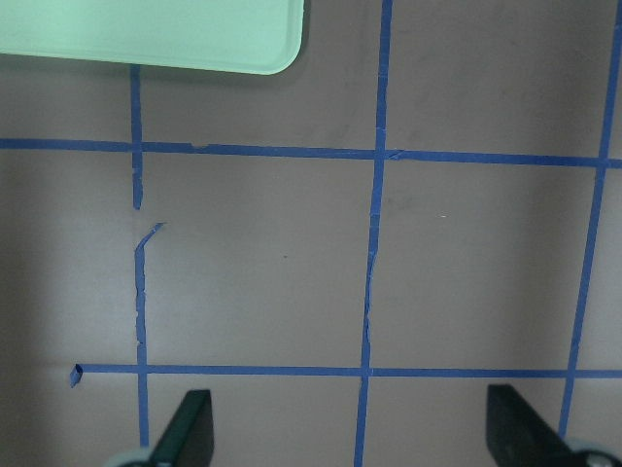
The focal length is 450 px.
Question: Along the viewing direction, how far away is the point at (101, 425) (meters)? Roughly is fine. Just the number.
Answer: 0.50

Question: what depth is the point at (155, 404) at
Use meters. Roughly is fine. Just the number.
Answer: 0.49

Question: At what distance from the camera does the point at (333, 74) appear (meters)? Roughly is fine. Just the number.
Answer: 0.44

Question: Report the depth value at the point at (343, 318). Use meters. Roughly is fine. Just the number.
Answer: 0.49

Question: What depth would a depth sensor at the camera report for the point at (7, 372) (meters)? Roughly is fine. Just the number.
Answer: 0.48

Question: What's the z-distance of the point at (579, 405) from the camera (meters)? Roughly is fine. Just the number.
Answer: 0.51

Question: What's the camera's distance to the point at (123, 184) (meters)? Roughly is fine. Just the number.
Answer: 0.45

